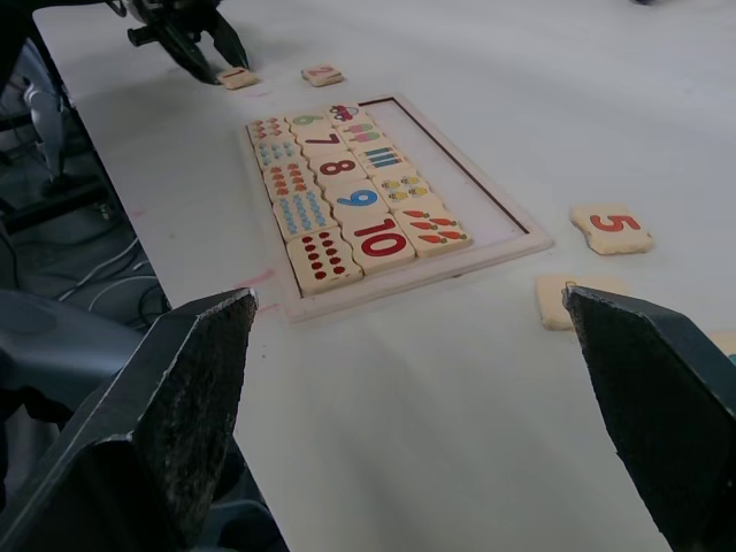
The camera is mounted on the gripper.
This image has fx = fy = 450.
What is the depth value of the spot at pixel column 173, row 393? Measure in m.

around 0.064 metres

Where along the depth axis is the spot at pixel column 505, row 283, counting from the camera? Measure in m.

around 0.194 metres

Which one is deeper in the image, the spot at pixel column 449, row 137 or the spot at pixel column 397, row 462?

the spot at pixel column 449, row 137

Which object has the greater depth, the spot at pixel column 219, row 159 or the spot at pixel column 466, row 336?

the spot at pixel column 219, row 159

What's the depth to the spot at pixel column 282, row 46? Measure in m.

around 0.459 metres

What is the direct line distance between the spot at pixel column 466, row 336 and the spot at pixel column 449, row 137? Measure in m.

around 0.166 metres

Using depth, how far is the spot at pixel column 219, row 159 from the spot at pixel column 173, row 393? Measure in m.

around 0.254 metres

